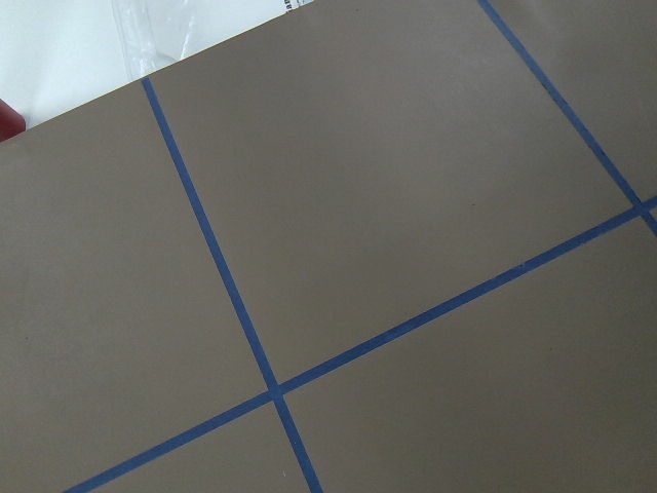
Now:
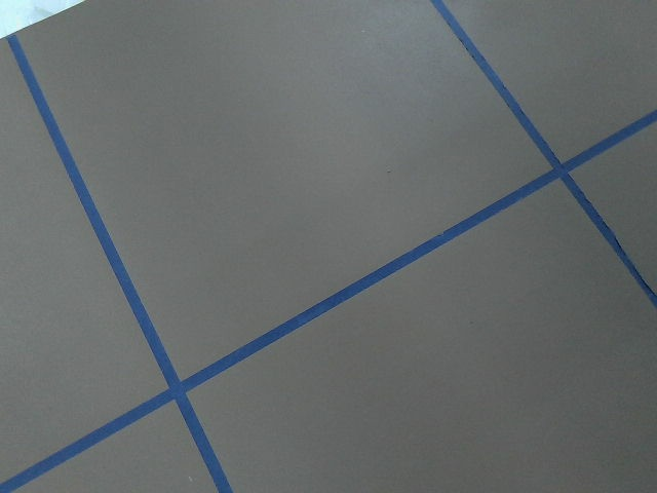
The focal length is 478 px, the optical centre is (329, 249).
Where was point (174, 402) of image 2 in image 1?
[272, 403]
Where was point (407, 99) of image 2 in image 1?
[491, 138]
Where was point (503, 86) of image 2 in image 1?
[584, 128]
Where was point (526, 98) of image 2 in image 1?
[606, 139]
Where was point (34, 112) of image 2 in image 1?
[161, 143]
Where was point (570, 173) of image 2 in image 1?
[650, 211]
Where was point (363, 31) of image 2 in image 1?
[451, 76]
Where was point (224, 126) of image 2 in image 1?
[323, 160]
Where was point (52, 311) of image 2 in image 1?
[170, 315]
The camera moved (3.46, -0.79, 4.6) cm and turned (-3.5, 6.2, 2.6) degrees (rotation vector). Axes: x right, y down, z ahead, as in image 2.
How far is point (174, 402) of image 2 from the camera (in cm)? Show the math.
Same point in image 1: (272, 403)
Lens distortion: small
Corrected for the turn = (272, 403) rotated by (3.5, -6.2, -2.6) degrees = (227, 377)
Disparity in x = 227 − 174 = 53 px
Pixels from centre = 227 − 329 = -102 px
Depth = (focal length × move right − pixels from centre × move ahead) / disparity = (478 × 3.46 − (-102) × 4.6) / 53 = (1653.88 − (-469.2)) / 53 = 2123.08 / 53 = 40.1 cm
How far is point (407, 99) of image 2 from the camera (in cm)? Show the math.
Same point in image 1: (491, 138)
Lens distortion: small
Corrected for the turn = (491, 138) rotated by (3.5, -6.2, -2.6) degrees = (432, 104)
Disparity in x = 432 − 407 = 25 px
Pixels from centre = 432 − 329 = 103 px
Depth = (focal length × move right − pixels from centre × move ahead) / disparity = (478 × 3.46 − 103 × 4.6) / 25 = (1653.88 − 473.8) / 25 = 1180.08 / 25 = 47.2 cm
